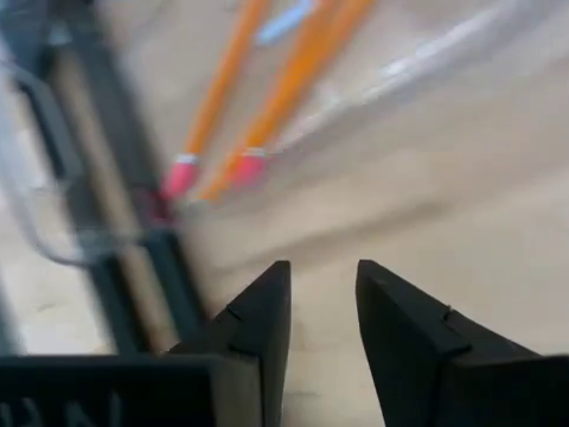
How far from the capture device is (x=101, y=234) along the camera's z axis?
282mm

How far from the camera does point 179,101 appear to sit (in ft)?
0.873

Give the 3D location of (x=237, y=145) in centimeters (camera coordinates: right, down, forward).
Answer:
(-3.1, -4.5, 25.2)

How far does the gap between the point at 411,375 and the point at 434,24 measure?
0.201 m

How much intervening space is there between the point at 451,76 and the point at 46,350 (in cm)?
36.9

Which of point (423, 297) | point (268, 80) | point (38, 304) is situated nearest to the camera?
point (423, 297)

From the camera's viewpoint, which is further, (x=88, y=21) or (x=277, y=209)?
(x=88, y=21)

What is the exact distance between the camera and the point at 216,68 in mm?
255

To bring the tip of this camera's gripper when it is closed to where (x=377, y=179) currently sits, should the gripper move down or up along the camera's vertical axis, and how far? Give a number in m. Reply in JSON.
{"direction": "up", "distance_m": 0.040}

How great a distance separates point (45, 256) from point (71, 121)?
11.6 centimetres

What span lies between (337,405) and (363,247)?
101 mm

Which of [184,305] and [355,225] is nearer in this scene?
[355,225]

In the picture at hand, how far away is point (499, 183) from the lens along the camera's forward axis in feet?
0.659

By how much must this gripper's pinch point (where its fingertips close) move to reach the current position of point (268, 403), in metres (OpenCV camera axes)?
(-0.014, 0.016, -0.038)

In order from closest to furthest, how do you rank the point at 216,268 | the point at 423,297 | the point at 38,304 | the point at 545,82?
the point at 423,297 < the point at 545,82 < the point at 216,268 < the point at 38,304

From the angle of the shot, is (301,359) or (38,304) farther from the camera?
(38,304)

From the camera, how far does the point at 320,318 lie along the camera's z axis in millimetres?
238

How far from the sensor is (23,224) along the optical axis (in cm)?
32.7

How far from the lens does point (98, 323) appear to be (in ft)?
0.994

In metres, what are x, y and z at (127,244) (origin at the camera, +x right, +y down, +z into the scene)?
(-0.117, 0.023, 0.285)

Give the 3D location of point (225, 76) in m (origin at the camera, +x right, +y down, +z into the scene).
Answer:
(-0.038, -0.089, 0.252)

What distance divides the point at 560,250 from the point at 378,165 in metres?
0.102

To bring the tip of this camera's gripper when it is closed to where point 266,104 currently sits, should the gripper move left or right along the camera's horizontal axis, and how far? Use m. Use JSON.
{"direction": "left", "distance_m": 0.022}

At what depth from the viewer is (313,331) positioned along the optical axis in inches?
9.46

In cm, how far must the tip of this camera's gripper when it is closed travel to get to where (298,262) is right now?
13.3

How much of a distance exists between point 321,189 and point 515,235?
4.24 inches

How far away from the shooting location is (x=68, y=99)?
0.963ft
